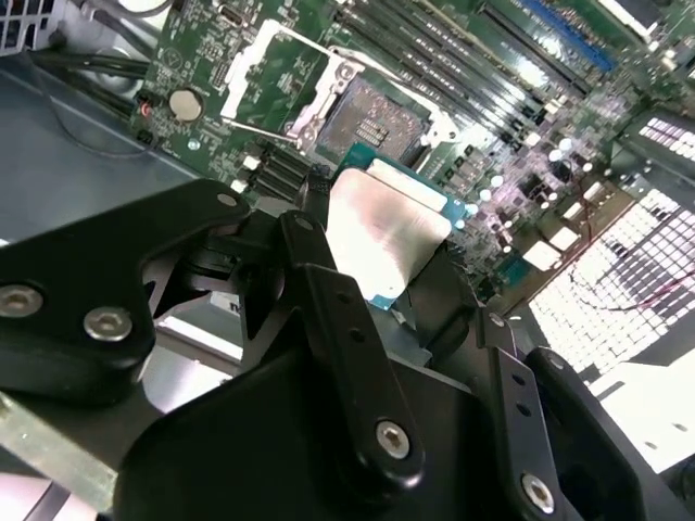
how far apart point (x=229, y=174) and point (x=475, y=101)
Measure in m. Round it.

about 0.18 metres

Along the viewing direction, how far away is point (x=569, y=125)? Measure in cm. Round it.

about 29 centimetres

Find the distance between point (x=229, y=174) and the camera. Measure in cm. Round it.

about 31 centimetres

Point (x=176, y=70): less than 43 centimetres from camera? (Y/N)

Y

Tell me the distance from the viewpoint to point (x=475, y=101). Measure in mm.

about 279 millimetres

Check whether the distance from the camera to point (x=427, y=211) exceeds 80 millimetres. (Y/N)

Y

